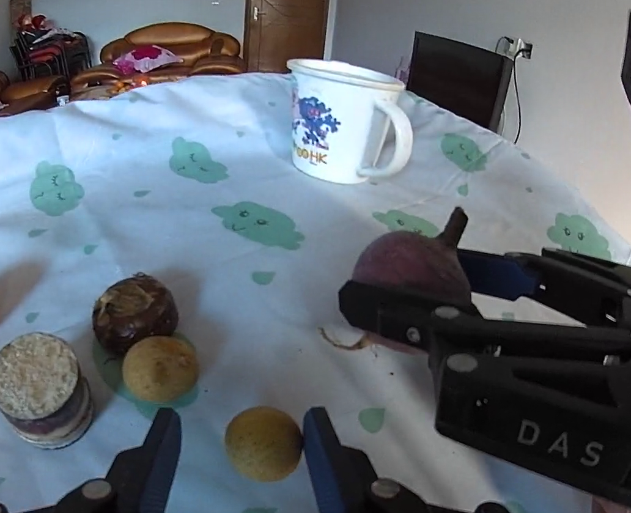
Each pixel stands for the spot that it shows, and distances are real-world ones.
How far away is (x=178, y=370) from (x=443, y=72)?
5.825 feet

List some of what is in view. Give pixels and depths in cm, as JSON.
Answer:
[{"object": "worktop", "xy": [312, 199], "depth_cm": 28.6}, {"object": "small yellow fruit", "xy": [264, 442], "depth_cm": 10.1}]

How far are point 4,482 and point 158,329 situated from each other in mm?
91

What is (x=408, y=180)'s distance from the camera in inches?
13.66

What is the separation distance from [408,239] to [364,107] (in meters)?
0.17

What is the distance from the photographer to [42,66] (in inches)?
102.95

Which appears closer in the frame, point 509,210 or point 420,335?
point 420,335

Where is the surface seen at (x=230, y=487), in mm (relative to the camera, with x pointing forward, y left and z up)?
(108, 27, -79)

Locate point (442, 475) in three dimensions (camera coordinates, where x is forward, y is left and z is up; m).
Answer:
(0.125, -0.055, -0.083)

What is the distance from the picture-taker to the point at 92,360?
137 mm

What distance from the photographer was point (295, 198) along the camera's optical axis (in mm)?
282

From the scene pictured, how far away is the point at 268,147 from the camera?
352mm

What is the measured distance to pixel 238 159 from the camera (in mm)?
328

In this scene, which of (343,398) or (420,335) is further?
(343,398)

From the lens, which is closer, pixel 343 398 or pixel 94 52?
pixel 343 398

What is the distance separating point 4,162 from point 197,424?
27.5cm

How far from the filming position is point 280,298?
0.19 meters

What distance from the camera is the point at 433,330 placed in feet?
0.34
